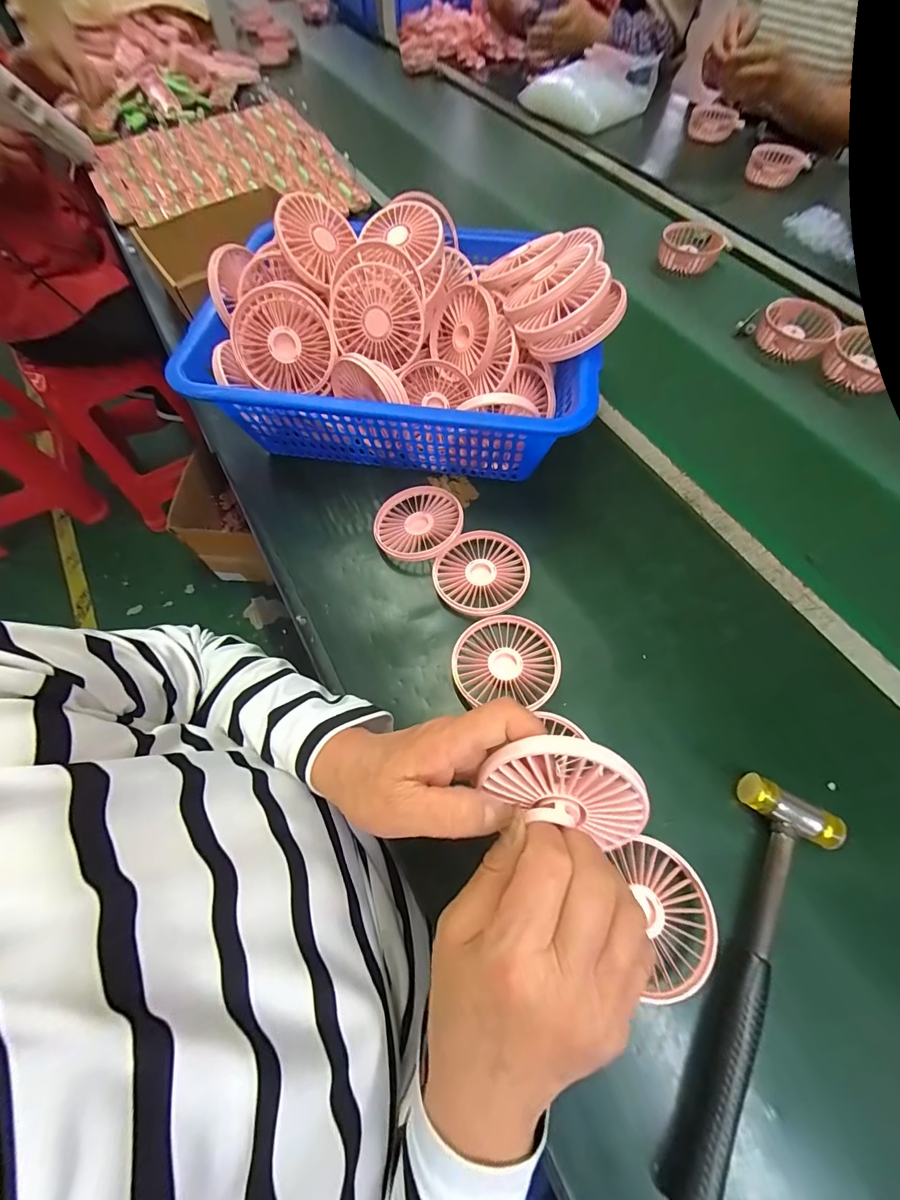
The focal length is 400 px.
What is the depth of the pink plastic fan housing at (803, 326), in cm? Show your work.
Edge pixels: (753, 330), (841, 330)
Physical size ~ 11.9 cm
Size in pixels = 841 - 753 = 88 px
Depth = focal length * physical size / size in pixels = 400 * 11.9 / 88 = 54.1 cm
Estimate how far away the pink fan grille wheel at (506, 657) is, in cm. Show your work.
Edge pixels: (450, 664), (562, 664)
Physical size ~ 9.6 cm
Size in pixels = 562 - 450 = 112 px
Depth = focal length * physical size / size in pixels = 400 * 9.6 / 112 = 34.3 cm
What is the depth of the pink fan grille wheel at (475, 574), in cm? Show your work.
Edge pixels: (431, 573), (530, 573)
Physical size ~ 9.5 cm
Size in pixels = 530 - 431 = 99 px
Depth = focal length * physical size / size in pixels = 400 * 9.5 / 99 = 38.4 cm
